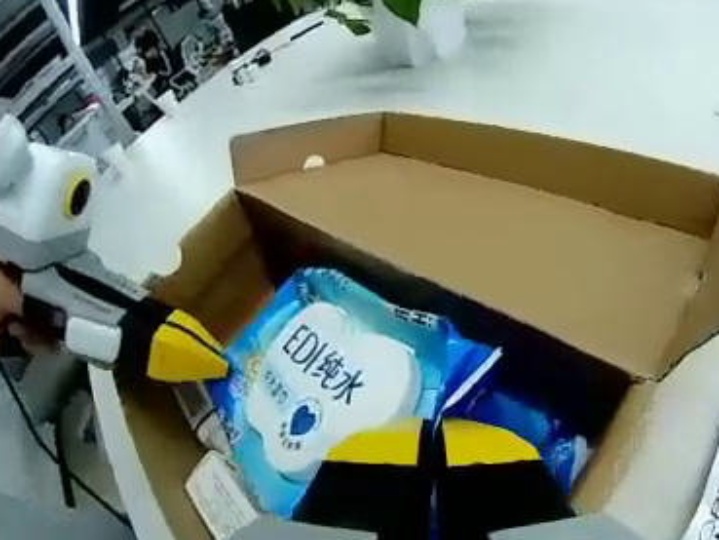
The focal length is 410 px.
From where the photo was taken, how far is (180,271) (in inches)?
11.44

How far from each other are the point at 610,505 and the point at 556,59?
1.519 feet

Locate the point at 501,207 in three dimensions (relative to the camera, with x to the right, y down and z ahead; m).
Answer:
(0.084, -0.037, 0.233)

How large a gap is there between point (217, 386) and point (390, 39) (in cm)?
52.2

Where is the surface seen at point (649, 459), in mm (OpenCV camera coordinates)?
(129, 93, 141)

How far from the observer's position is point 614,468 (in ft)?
0.277

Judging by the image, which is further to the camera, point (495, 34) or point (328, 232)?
point (495, 34)

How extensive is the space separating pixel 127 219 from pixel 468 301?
2.516 feet

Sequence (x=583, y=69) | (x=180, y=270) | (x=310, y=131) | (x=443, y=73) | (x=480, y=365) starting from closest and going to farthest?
(x=480, y=365) < (x=180, y=270) < (x=310, y=131) < (x=583, y=69) < (x=443, y=73)

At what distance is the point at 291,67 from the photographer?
35.05 inches

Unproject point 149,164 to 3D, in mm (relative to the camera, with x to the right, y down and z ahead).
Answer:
(-542, -249, 920)

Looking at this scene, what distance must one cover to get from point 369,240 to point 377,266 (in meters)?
0.016

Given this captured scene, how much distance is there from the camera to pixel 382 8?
47.3 centimetres

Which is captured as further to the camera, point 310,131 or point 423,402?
point 310,131

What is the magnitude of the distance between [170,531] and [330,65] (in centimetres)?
79.7

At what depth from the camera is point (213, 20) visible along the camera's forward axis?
5055 millimetres

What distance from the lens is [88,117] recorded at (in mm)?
1676

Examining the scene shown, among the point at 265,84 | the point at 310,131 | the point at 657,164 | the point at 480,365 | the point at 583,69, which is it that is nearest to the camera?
the point at 480,365

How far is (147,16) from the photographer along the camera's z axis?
15.456 feet

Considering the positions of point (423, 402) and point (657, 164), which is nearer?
point (423, 402)

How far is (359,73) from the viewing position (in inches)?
24.87

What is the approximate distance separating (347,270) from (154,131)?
1.303 m

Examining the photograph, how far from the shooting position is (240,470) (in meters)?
0.180
